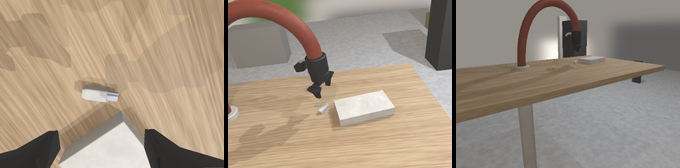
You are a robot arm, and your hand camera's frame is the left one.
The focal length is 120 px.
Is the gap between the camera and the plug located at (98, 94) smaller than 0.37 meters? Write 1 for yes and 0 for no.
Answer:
1
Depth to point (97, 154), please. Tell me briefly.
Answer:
Maybe 0.158 meters.
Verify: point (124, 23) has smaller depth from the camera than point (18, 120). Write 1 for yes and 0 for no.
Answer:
1
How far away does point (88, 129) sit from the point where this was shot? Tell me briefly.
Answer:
0.181 meters or so.
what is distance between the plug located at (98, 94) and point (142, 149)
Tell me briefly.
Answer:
Roughly 0.094 meters.
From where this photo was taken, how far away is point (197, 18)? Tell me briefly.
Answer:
Maybe 0.147 meters.
